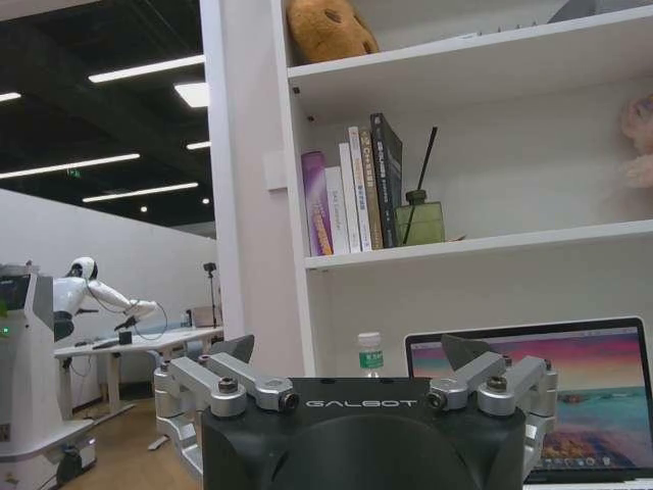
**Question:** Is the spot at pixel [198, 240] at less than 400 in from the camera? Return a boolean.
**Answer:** true

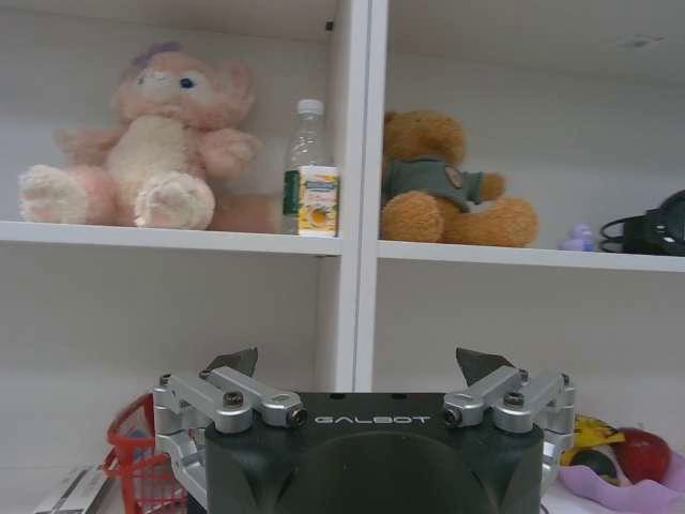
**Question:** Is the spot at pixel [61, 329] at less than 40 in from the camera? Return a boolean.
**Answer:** true

